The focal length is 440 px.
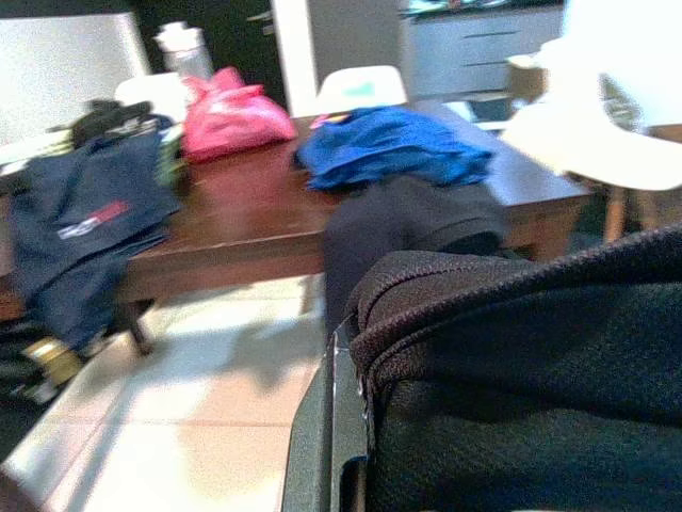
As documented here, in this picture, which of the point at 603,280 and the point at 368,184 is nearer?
the point at 603,280

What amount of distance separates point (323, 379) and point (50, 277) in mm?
558

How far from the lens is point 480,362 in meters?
0.070

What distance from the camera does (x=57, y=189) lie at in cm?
54.5

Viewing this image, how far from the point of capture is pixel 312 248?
0.547 metres

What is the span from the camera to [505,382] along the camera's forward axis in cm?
6.9

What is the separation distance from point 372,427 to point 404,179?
1.616 feet

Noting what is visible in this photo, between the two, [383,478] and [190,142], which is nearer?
[383,478]

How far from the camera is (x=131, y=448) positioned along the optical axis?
1128 millimetres

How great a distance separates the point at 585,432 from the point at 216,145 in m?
0.891

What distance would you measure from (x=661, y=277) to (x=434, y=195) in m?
0.468

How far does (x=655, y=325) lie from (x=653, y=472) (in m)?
0.021

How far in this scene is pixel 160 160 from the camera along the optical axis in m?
0.614

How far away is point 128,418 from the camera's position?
121.2 cm

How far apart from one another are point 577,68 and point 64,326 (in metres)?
1.538

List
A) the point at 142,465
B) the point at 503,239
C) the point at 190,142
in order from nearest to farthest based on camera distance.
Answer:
the point at 503,239 < the point at 190,142 < the point at 142,465

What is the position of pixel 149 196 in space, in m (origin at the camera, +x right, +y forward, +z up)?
(-0.261, 0.574, 0.076)

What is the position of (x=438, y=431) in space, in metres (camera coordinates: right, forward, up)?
(0.015, 0.071, -0.029)

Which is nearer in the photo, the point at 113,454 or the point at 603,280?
the point at 603,280

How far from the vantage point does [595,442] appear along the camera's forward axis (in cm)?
6.3

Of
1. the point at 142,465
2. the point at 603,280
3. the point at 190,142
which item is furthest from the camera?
the point at 142,465

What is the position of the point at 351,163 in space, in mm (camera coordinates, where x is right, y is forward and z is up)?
(6, 578, 120)

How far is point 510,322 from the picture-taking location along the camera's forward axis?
0.068 m
